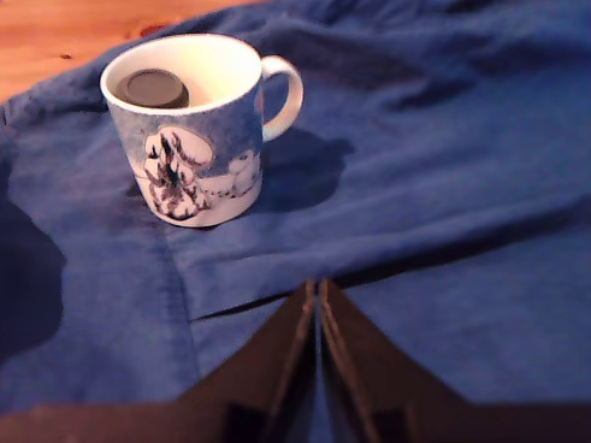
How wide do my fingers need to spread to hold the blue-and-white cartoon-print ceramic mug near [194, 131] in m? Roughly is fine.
About 0.11 m.
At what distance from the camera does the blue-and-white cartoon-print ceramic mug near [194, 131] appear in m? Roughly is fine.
About 0.26 m.
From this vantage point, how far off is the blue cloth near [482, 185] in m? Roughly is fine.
About 0.36 m.
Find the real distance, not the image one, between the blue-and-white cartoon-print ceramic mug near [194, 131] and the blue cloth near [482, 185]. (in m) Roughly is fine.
About 0.20 m.
